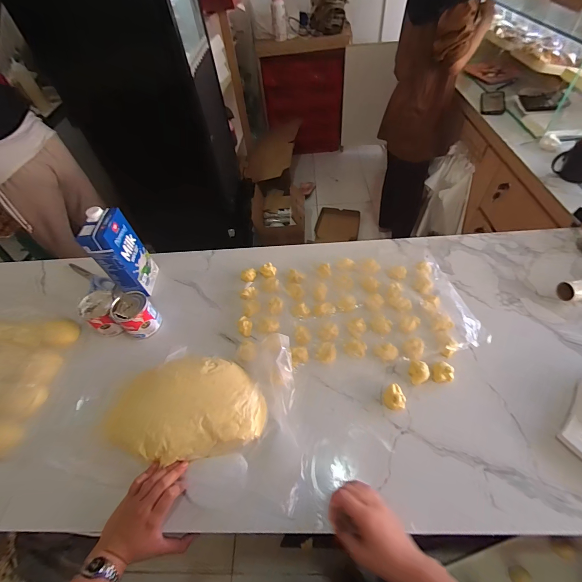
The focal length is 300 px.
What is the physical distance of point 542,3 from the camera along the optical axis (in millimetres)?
1262

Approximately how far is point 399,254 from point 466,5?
86.8 cm

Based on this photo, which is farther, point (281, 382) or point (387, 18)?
point (387, 18)

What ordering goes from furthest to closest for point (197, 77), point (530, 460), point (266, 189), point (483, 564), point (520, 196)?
point (266, 189), point (197, 77), point (520, 196), point (483, 564), point (530, 460)

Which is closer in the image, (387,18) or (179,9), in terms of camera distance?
(179,9)

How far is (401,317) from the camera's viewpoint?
61.2 centimetres

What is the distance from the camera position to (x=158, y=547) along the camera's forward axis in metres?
0.422

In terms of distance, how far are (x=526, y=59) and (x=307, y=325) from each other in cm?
138.2

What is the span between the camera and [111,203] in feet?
4.891

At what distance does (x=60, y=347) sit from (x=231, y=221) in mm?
1095

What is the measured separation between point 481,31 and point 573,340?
1084 mm

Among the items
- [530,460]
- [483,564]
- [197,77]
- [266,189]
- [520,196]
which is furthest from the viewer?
[266,189]

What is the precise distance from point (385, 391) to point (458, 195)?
3.462 ft

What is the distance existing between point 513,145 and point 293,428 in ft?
3.721

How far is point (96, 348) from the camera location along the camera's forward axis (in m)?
0.645

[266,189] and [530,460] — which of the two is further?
[266,189]

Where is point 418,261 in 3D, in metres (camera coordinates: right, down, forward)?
(0.298, -0.069, 0.694)

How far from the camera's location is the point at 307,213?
6.861 ft

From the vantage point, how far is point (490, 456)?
1.511 feet

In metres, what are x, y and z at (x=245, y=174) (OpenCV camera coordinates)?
(-0.312, -0.800, 2.034)

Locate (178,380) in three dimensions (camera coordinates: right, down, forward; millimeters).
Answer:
(-199, 158, 523)

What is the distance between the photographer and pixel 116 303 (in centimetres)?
61.8

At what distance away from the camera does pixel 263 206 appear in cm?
190.7
